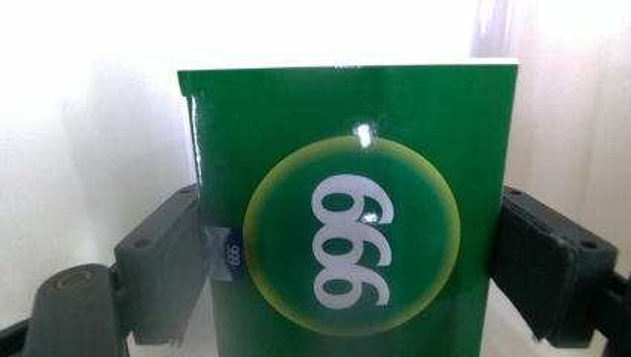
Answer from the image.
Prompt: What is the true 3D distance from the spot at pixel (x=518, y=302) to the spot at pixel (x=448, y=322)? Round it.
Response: Roughly 2 centimetres in a straight line.

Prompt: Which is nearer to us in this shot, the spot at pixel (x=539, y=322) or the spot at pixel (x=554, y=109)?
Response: Going with the spot at pixel (x=539, y=322).

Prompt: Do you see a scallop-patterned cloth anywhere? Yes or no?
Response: no

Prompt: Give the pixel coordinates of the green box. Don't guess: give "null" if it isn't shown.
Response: (x=350, y=216)

